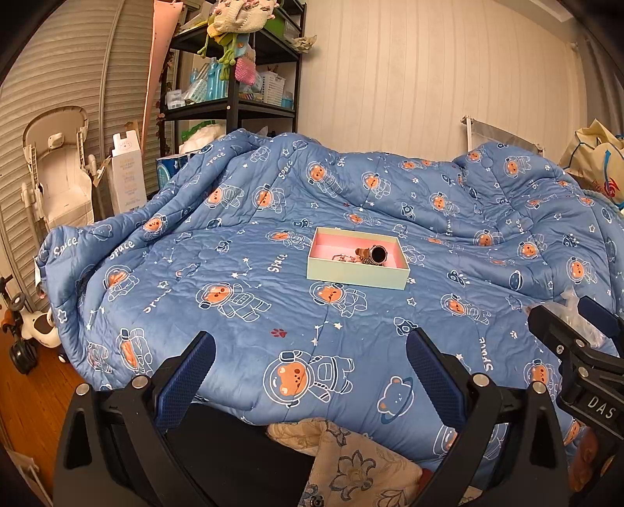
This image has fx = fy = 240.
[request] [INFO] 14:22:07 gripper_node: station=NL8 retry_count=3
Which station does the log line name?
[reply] The log line names station NL8.
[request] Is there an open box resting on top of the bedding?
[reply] Yes, an open box is resting on the bedding.
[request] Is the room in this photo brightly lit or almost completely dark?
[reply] Brightly lit
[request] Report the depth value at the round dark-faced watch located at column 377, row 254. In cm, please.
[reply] 50
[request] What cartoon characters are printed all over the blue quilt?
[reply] Bears in astronaut suits
